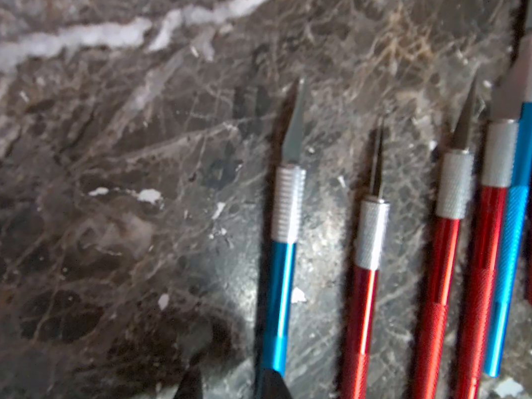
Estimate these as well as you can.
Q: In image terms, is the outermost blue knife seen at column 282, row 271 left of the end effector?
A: No.
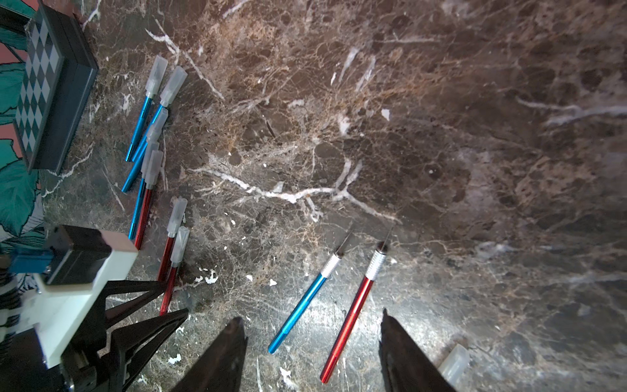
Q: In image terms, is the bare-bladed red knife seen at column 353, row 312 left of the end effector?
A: No.
